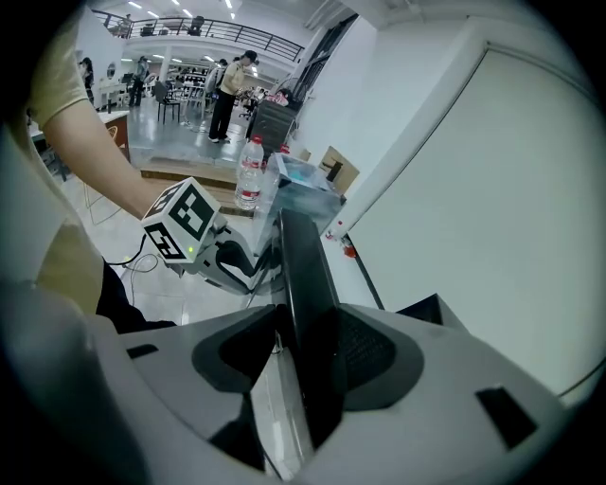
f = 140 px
Question: For this image, determine the depth of the surface at 206,277. Tell me briefly.
Answer: Depth: 19 centimeters.

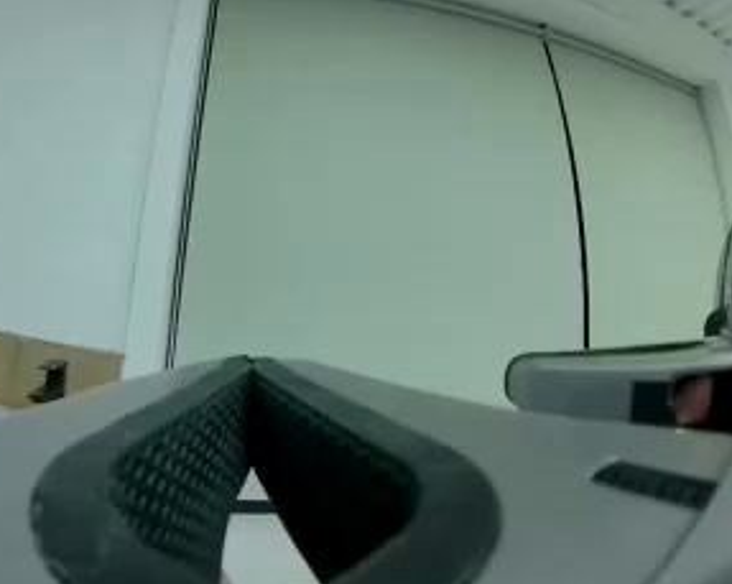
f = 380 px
Question: For this image, determine the depth of the surface at 554,47. Tell me briefly.
Answer: Depth: 187 centimeters.

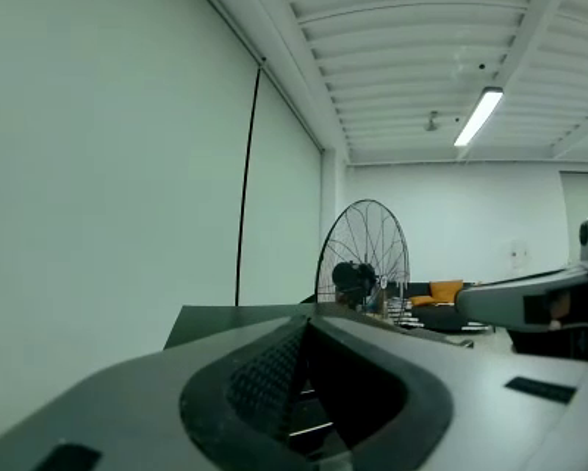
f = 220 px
Question: For this image, determine the depth of the surface at 365,56. Tell me briefly.
Answer: Depth: 158 centimeters.

